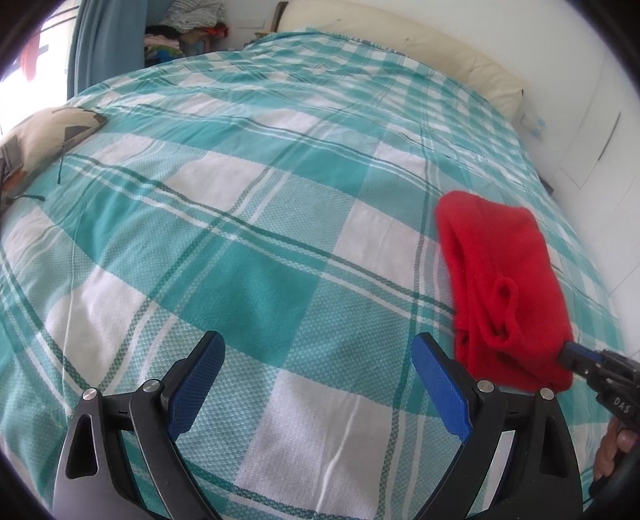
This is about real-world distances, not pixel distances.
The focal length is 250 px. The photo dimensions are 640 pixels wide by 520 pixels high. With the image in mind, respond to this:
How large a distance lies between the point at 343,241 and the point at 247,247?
7.7 centimetres

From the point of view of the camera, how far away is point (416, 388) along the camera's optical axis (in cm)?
14.1

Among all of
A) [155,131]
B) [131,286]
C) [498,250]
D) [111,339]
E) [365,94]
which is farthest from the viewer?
[365,94]

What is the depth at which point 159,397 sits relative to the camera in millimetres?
60

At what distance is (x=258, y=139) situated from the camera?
269mm

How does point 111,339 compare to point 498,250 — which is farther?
point 498,250

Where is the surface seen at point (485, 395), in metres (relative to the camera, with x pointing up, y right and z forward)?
(-0.043, 0.056, 0.060)

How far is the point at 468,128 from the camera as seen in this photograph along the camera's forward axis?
79.6cm

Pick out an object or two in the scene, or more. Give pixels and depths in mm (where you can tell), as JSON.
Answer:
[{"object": "bedspread", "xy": [240, 192], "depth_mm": 210}, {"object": "red garment", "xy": [504, 288]}, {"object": "patterned cushion", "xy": [44, 136]}]

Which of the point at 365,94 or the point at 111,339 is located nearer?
the point at 111,339

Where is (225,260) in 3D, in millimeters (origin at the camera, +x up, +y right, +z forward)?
(4, -64, 165)

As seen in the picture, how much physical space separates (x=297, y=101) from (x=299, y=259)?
370 mm

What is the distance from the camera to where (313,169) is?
247 mm

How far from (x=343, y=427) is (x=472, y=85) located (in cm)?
170.7

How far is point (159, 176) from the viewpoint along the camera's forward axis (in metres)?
0.201

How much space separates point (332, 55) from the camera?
0.933m

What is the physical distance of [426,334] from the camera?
0.347 feet

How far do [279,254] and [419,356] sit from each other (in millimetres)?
120
